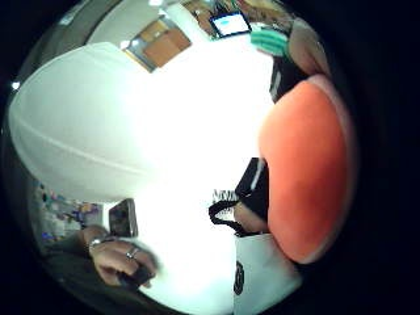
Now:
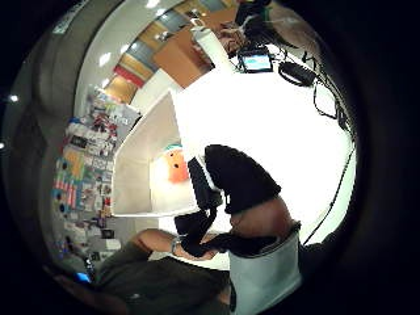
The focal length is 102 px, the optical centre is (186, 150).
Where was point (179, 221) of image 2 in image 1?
[111, 216]
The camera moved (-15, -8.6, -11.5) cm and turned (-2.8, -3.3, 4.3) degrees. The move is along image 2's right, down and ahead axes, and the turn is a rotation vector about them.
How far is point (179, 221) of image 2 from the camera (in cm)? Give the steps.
Same point in image 1: (111, 216)
Lens distortion: too large to triangulate
Estimated depth ≈ 34.0 cm
